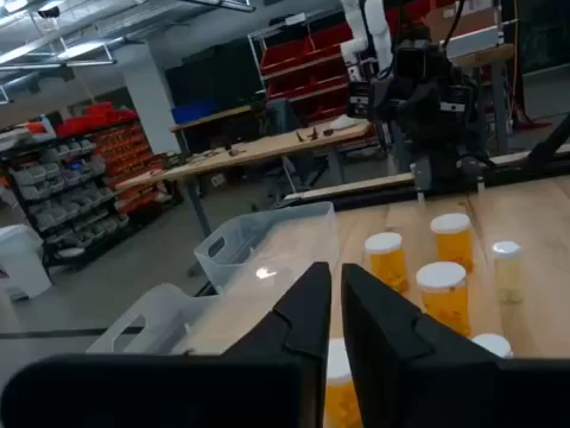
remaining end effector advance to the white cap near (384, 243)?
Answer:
12.8 inches
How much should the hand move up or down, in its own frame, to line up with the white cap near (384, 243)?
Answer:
down by 5.1 inches
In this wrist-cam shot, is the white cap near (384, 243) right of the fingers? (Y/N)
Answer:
Y
